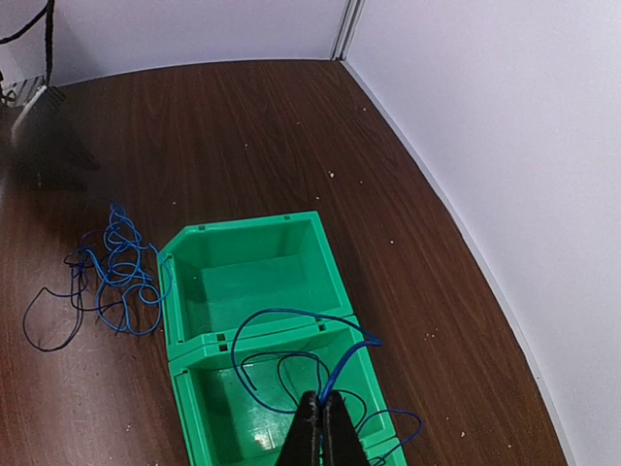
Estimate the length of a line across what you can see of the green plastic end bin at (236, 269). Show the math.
True size ~ 17.3 cm
Edges: (167, 296), (332, 255)
Size in pixels = sqrt((332 - 167)**2 + (296 - 255)**2) = 170 px
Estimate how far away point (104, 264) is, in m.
0.342
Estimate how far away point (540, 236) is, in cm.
39.1
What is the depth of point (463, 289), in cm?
44.4
